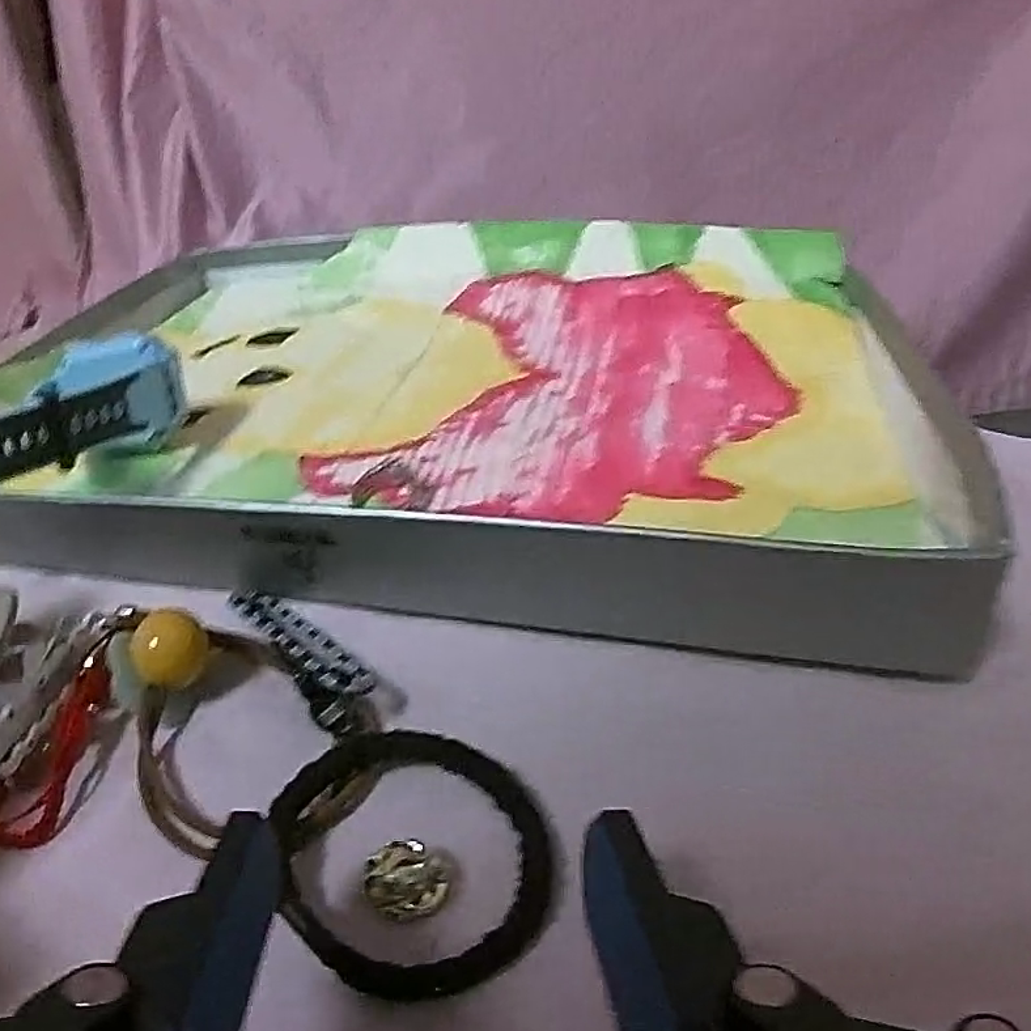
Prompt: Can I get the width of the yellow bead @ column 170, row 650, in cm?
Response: 1.8 cm

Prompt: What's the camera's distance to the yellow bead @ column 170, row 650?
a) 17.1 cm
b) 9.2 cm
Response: a)

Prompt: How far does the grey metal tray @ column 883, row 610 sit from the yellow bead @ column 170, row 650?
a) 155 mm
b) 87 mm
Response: a)

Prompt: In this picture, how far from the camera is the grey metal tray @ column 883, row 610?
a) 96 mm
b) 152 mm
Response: b)

